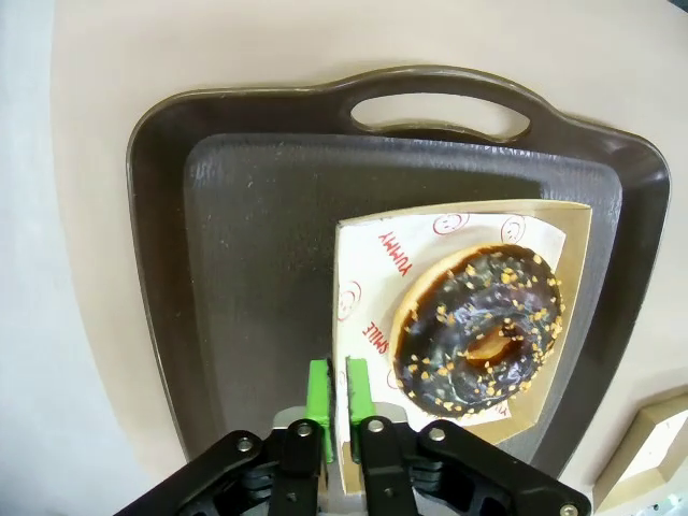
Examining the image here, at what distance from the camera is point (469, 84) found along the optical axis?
5.55 inches

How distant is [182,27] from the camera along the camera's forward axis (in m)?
0.156

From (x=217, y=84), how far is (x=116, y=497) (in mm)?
2338

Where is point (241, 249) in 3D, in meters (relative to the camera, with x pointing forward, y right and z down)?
(0.198, -0.053, -0.007)

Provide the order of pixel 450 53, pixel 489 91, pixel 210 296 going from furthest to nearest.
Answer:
pixel 210 296 > pixel 450 53 > pixel 489 91

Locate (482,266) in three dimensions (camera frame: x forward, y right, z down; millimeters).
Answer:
(155, 58, 1)

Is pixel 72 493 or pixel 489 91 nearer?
pixel 489 91

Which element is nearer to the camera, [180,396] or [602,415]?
[180,396]

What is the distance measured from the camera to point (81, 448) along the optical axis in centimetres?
147.2

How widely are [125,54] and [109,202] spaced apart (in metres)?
0.082

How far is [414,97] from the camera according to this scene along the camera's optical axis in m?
0.168

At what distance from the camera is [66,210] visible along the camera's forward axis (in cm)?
18.7

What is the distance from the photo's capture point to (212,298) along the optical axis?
20.8cm

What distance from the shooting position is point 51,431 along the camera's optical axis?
1.436 meters

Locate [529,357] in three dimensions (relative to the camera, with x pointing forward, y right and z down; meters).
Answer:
(0.170, 0.090, 0.046)

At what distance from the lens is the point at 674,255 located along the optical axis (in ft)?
0.688

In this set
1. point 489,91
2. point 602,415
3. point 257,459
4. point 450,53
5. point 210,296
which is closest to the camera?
point 257,459

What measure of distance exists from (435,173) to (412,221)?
0.162 ft

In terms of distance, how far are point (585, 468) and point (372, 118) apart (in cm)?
37.3

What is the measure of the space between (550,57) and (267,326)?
0.216m

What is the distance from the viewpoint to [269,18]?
0.157 meters

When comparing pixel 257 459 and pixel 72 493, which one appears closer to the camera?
pixel 257 459

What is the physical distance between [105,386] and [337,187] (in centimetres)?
21.6
